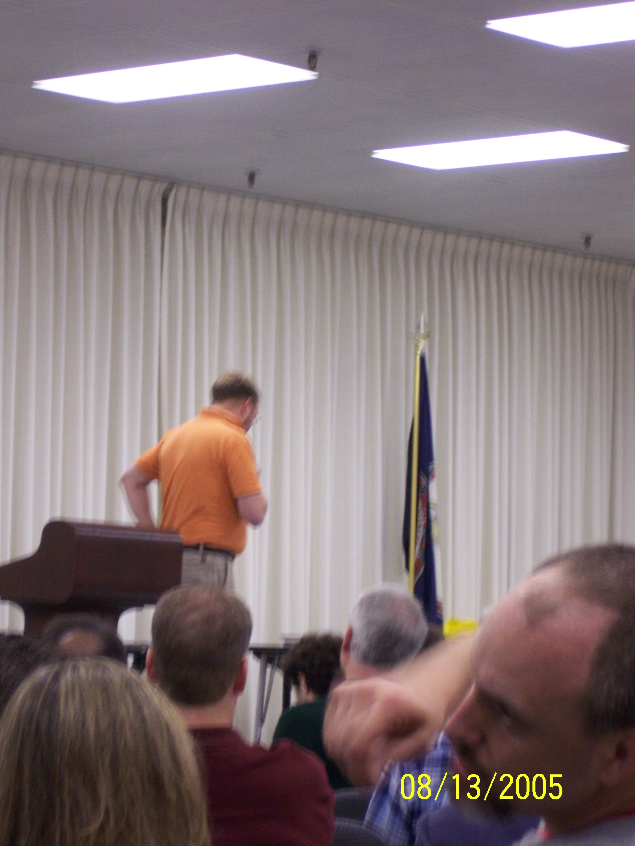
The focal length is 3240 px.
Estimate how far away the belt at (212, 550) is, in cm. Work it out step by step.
Edges: (184, 546), (235, 554)
Physical size ≈ 20.1 cm
Size in the image = √((235 − 184)² + (554 − 546)²) = 52 px
Depth = focal length × physical size ÷ size in the image = 3240 × 20.1 ÷ 52 = 1252.4 cm
